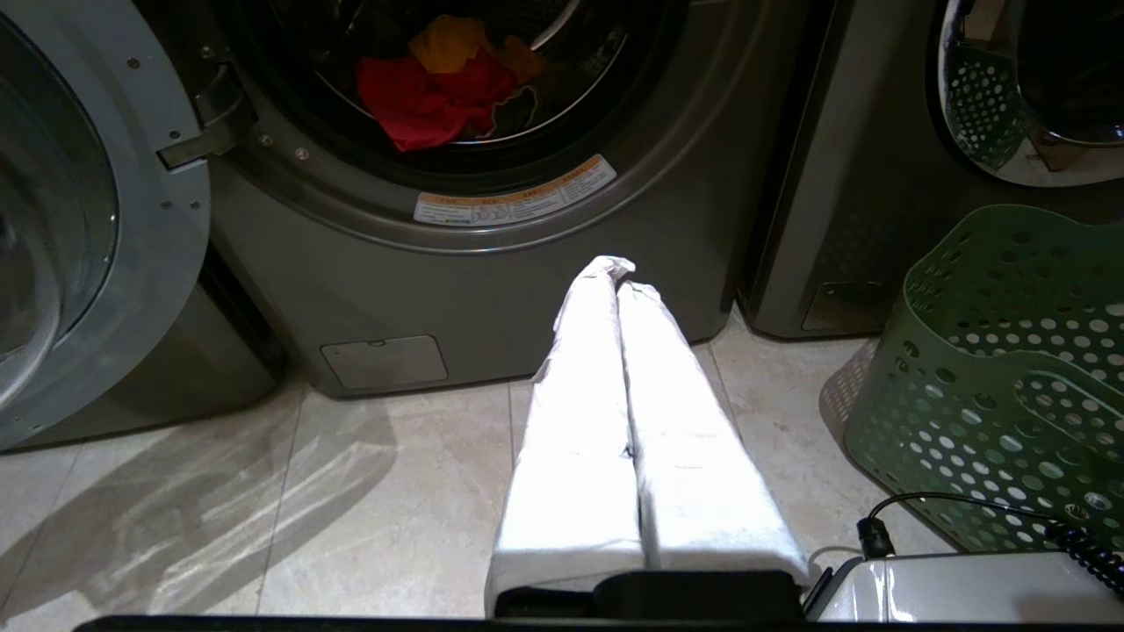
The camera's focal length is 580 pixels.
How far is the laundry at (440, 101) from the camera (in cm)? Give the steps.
Real size ≈ 17.7 cm
Opposite edges: (363, 105), (506, 98)
Size in pixels = √((506 − 363)² + (105 − 98)²) = 143 px
Depth = focal length × real size ÷ size in pixels = 580 × 17.7 ÷ 143 = 71.8 cm
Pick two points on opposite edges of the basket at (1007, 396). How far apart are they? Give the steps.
Real size ≈ 32.7 cm
Opposite edges: (981, 498), (1054, 214)
Size in pixels = √((1054 − 981)² + (498 − 214)²) = 293 px
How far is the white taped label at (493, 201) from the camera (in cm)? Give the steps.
Real size ≈ 23.6 cm
Opposite edges: (416, 219), (615, 175)
Size in pixels = √((615 − 416)² + (219 − 175)²) = 204 px
Depth = focal length × real size ÷ size in pixels = 580 × 23.6 ÷ 204 = 67.1 cm
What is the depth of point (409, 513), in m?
0.768
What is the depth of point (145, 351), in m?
0.550
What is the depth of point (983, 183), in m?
0.683
